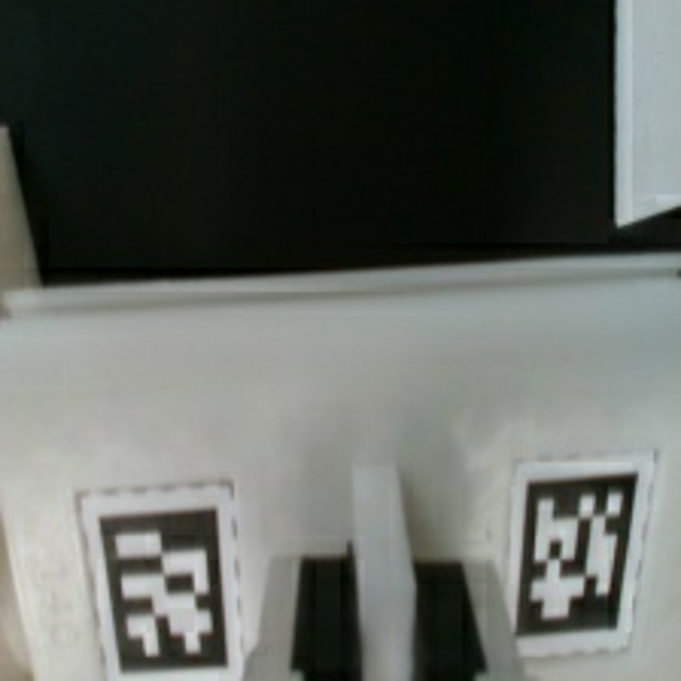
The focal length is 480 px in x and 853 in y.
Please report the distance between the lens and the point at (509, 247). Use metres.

0.139

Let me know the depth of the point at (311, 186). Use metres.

0.132

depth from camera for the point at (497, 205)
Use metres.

0.136

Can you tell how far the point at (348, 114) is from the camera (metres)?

0.129

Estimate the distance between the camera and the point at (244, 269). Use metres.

0.136

